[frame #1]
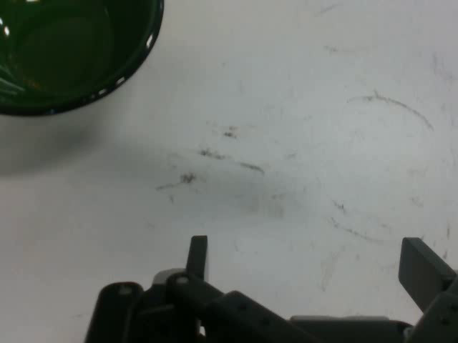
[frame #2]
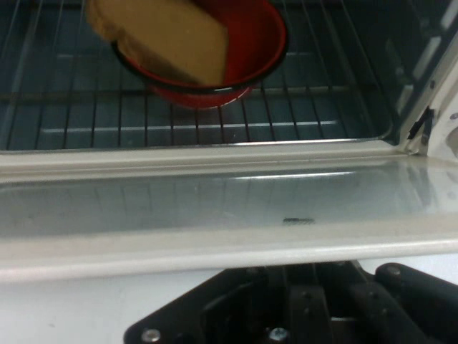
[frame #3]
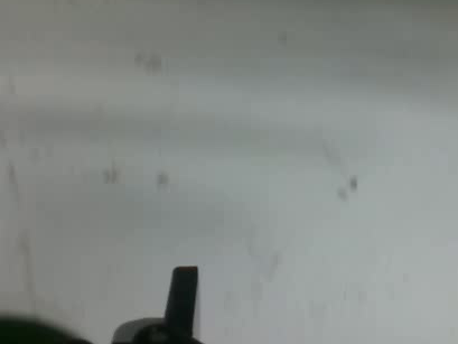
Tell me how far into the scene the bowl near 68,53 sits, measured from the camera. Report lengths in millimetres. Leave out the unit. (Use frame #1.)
287

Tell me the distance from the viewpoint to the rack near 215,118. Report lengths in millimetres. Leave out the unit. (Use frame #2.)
433

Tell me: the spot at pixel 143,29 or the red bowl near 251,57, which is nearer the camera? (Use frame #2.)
spot at pixel 143,29

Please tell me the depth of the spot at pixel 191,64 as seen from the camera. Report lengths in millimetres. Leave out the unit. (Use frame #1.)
297

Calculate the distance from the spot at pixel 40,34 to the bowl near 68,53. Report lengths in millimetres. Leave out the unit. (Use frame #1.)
23

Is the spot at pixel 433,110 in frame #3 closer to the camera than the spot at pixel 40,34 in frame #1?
no

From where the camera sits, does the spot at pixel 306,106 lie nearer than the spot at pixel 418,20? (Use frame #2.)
no

